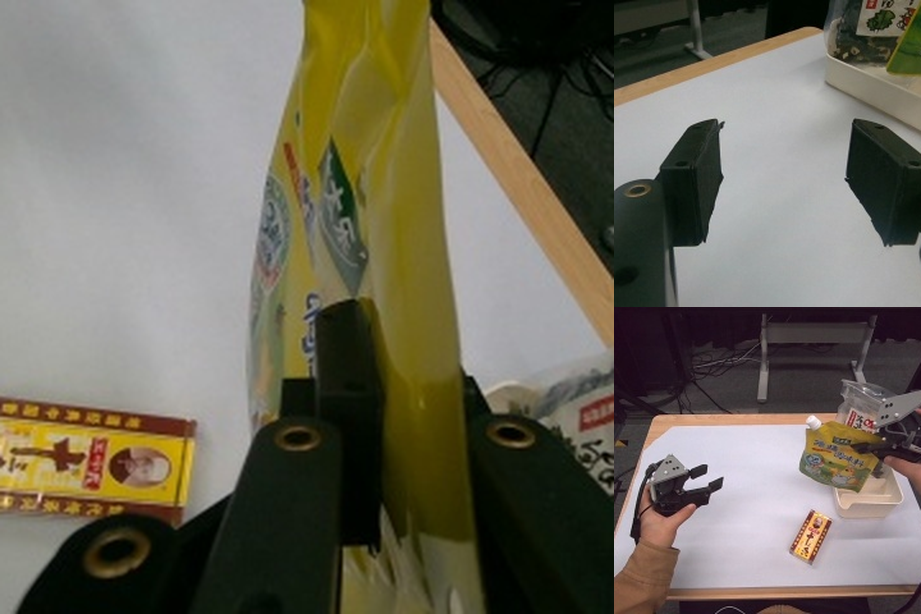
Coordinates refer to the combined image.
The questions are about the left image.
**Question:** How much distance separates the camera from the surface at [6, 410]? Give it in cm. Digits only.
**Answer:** 30.3

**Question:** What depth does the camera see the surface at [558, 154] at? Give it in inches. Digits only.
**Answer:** 61.0

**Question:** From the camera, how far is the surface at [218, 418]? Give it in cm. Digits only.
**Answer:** 35.2

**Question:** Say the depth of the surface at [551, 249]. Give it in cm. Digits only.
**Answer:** 49.2

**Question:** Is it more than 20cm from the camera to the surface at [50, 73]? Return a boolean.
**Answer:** true

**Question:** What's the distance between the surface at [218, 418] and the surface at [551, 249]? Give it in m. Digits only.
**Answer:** 0.332

